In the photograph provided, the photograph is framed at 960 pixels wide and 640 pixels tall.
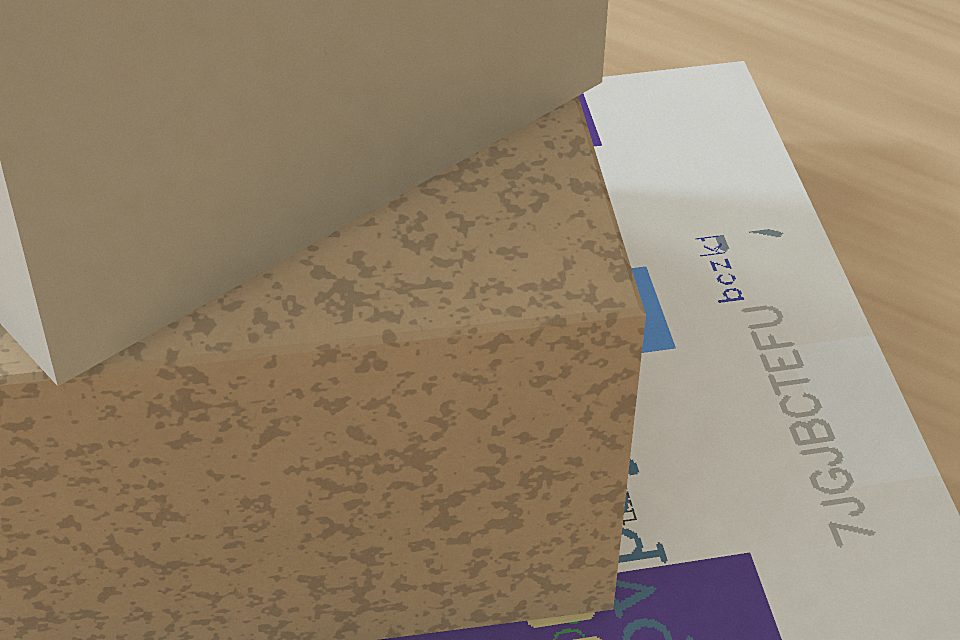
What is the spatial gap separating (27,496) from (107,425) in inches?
0.65

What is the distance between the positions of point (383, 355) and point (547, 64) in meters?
0.047

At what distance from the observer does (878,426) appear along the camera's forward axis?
0.280 metres

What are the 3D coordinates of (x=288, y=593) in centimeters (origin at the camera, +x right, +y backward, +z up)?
(-2.6, -23.8, -3.8)

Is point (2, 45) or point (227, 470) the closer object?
point (2, 45)

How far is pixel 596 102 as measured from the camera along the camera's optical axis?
33.6 centimetres

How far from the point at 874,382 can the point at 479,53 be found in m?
0.106

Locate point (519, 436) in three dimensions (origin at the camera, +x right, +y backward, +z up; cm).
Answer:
(0.5, -22.2, -1.5)

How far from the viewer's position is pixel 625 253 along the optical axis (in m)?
0.216

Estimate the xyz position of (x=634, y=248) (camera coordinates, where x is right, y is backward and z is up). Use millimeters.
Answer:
(28, -308, 13)

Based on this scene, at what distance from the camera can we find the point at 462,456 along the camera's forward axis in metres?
0.223

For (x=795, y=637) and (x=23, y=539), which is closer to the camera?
(x=23, y=539)

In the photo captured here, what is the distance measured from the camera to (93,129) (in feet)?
0.588

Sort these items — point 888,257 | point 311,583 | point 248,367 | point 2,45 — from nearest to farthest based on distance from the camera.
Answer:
point 2,45
point 248,367
point 311,583
point 888,257

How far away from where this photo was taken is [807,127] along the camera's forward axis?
0.361 metres

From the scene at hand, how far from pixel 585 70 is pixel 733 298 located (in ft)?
0.259

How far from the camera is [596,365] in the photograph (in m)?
0.214

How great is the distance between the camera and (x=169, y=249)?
197 millimetres

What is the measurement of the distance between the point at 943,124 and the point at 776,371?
101 mm

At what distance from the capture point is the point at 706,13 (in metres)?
0.388

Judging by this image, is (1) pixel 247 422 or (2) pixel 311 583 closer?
(1) pixel 247 422

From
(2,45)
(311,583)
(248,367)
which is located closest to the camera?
(2,45)
